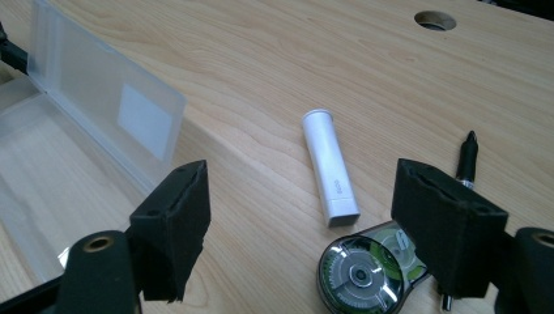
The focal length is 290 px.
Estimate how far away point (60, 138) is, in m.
0.25
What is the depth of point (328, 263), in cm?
16.4
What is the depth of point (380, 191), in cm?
20.9
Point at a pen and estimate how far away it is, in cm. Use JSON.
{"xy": [469, 147], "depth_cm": 22.1}
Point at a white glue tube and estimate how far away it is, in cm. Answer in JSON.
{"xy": [341, 212], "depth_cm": 17.8}
